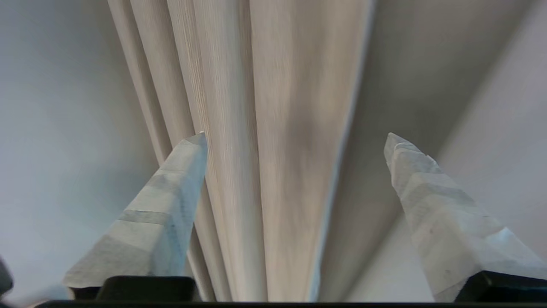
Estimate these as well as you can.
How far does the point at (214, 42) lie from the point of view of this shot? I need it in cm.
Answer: 20.1 cm.
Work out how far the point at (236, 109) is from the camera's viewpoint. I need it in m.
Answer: 0.231 m.
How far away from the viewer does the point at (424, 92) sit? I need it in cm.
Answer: 21.3 cm.
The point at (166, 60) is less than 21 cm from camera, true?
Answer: No.
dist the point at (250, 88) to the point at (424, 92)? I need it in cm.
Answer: 13.5 cm.
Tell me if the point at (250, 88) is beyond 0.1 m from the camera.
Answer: Yes.
